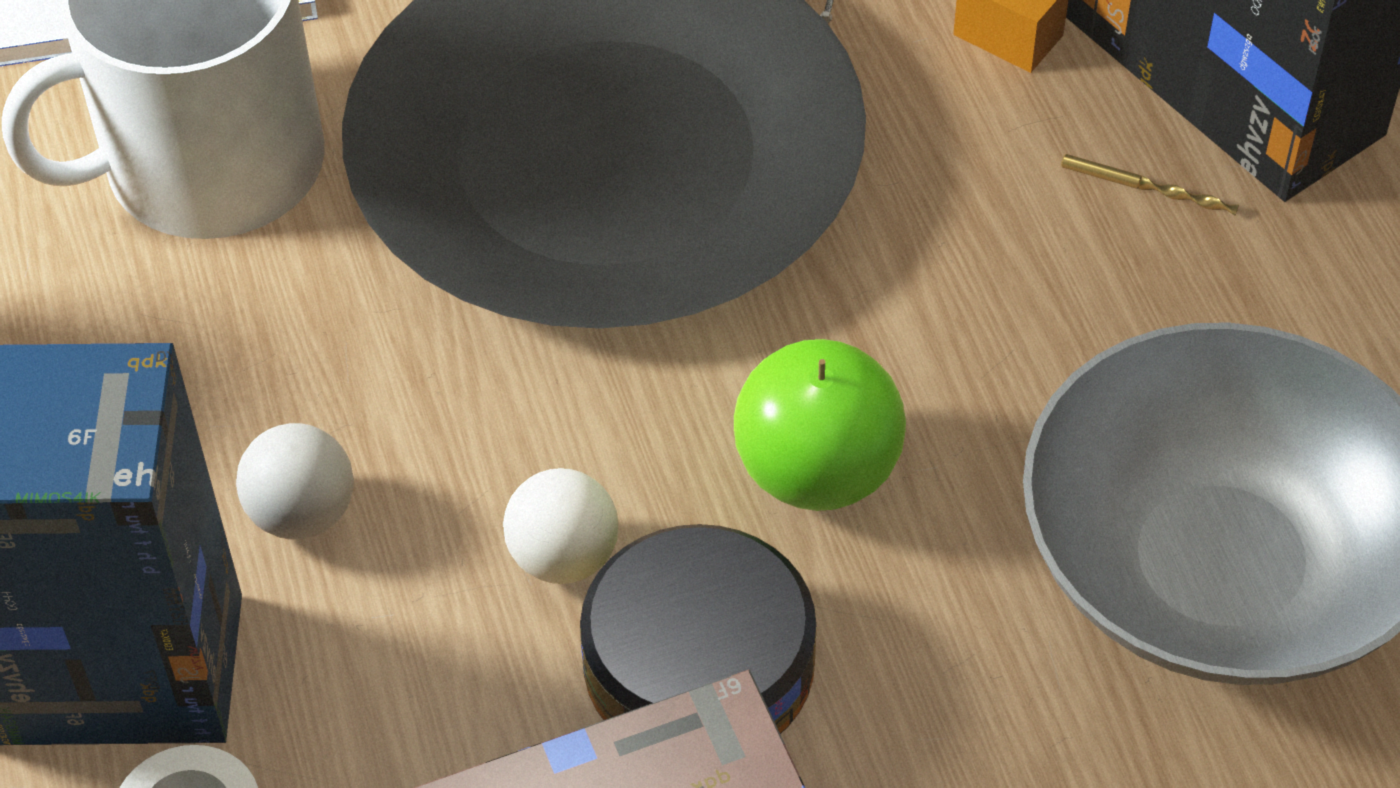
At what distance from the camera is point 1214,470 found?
106.1 centimetres

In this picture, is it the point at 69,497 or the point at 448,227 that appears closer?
the point at 69,497

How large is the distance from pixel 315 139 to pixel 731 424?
0.716ft

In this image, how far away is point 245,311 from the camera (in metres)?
1.119

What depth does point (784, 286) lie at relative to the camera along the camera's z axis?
1.123 m

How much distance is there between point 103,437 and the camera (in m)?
0.888

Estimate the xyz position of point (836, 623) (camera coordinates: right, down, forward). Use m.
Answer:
(0.051, 0.085, 1.028)

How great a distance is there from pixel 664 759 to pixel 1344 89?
0.415 m

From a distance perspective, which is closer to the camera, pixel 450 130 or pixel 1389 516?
pixel 1389 516

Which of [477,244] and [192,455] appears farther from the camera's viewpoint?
[477,244]

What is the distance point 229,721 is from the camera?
1.007 m

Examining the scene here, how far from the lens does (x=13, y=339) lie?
3.647 ft

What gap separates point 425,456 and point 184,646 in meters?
0.159

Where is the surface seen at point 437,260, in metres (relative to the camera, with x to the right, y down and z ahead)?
(-0.105, -0.054, 1.110)

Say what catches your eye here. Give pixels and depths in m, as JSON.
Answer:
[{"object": "plate", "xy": [602, 150], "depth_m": 1.162}, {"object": "mug", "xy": [186, 121], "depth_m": 1.083}]

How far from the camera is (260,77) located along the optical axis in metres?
1.083

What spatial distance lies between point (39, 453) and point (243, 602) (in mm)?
168

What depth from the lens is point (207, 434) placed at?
1083 millimetres
